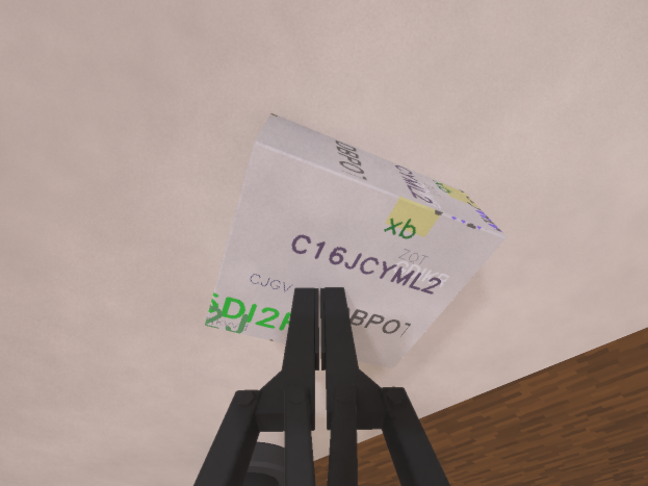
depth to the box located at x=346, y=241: 0.12 metres.
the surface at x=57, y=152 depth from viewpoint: 0.14 metres.
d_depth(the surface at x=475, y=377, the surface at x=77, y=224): 0.09 metres.
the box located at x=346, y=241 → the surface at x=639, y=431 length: 2.84 metres.
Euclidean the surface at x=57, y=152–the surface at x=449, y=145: 0.19 metres.
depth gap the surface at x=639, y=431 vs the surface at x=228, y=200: 1.71 metres.
